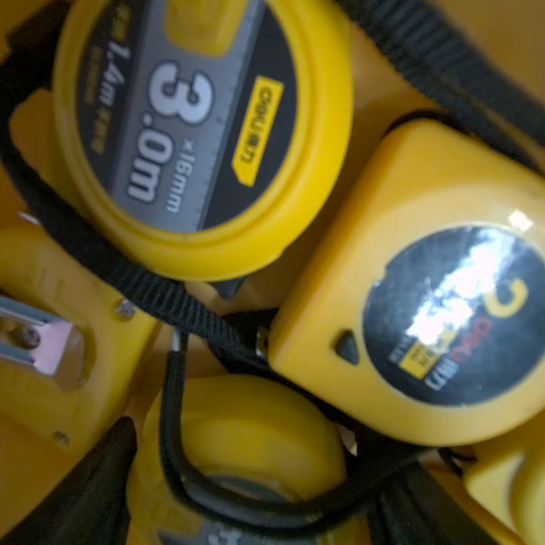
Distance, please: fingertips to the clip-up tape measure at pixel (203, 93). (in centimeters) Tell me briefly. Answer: My estimate: 8.9 cm.
